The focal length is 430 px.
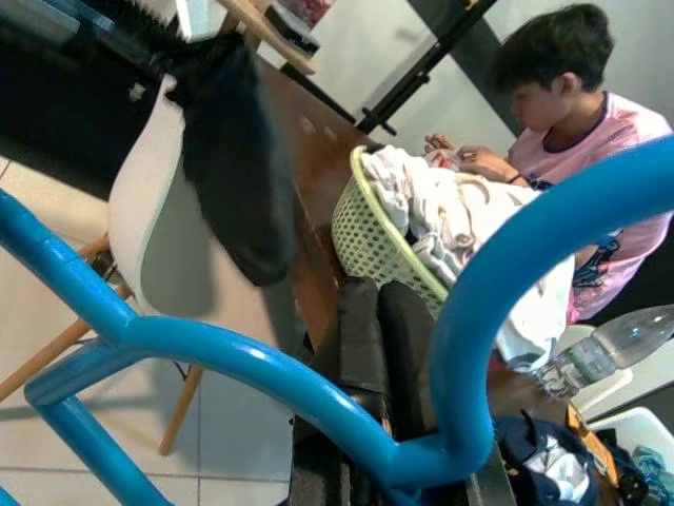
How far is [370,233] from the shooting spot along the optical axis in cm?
44.4

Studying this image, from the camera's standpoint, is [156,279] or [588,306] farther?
[588,306]

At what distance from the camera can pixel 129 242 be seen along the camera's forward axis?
0.55 m

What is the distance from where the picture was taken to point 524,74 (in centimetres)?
86.3

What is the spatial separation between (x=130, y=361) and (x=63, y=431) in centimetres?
5.0

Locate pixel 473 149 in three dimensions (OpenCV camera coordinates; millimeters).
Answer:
(322, -228, 1007)

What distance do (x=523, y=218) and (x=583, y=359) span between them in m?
0.87

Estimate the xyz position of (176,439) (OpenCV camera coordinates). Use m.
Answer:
(-0.381, 0.458, 1.007)

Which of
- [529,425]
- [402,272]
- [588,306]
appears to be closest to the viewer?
[402,272]

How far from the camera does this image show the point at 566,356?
80.3 centimetres

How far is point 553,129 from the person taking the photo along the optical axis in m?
0.94

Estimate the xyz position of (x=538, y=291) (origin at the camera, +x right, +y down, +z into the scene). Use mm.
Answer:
(205, 46, 432)

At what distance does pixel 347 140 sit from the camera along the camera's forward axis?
0.89m

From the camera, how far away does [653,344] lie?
742mm

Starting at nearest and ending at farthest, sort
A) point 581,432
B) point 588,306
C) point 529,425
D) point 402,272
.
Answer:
1. point 402,272
2. point 529,425
3. point 581,432
4. point 588,306

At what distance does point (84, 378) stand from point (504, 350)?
15.00 inches

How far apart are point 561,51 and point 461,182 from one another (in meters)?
0.52

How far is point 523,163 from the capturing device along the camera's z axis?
3.310 feet

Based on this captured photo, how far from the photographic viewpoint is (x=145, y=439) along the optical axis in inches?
37.57

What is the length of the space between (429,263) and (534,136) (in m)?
0.76

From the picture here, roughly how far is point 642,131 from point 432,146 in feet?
1.44

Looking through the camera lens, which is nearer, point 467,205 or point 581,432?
point 467,205
